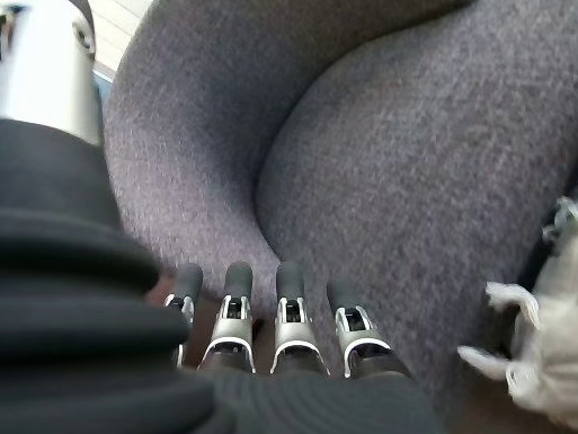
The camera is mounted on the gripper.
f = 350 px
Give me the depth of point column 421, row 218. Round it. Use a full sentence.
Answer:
In this image, the depth of point column 421, row 218 is roughly 42 cm.
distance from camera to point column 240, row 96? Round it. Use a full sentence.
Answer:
The camera sees point column 240, row 96 at a depth of 79 cm.
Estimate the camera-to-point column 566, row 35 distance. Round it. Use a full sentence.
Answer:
From the lens, point column 566, row 35 is about 41 cm away.
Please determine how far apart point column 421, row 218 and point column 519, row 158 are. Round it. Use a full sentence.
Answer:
The distance separating point column 421, row 218 and point column 519, row 158 is roughly 11 cm.
